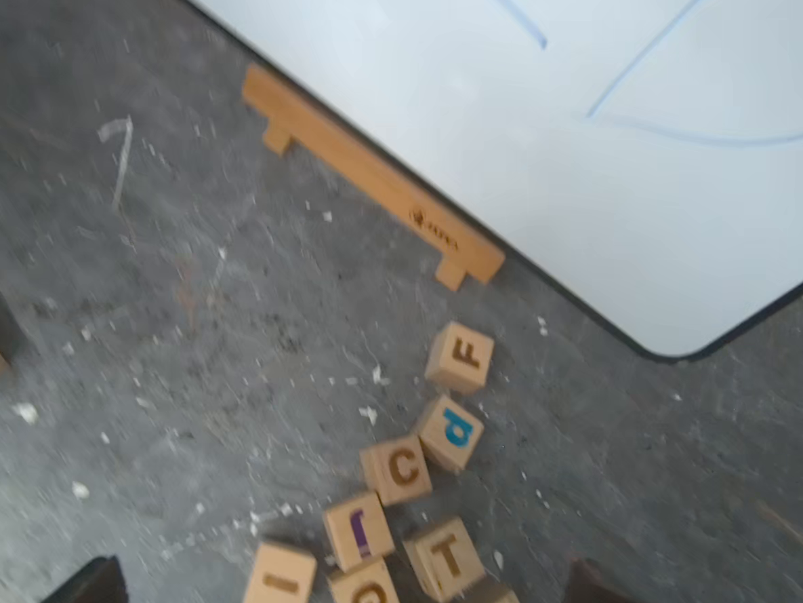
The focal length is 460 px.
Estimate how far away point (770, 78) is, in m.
0.188
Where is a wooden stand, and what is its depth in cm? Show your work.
Position in the image: (301, 121)
Endpoints: (243, 87), (489, 280)
Size in the image = √((489 - 243)² + (280 - 87)²) = 313 px
True size ≈ 18.9 cm
Distance = focal length × true size / size in the image = 460 × 18.9 / 313 = 27.8 cm
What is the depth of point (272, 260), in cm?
30.7
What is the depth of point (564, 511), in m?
0.288
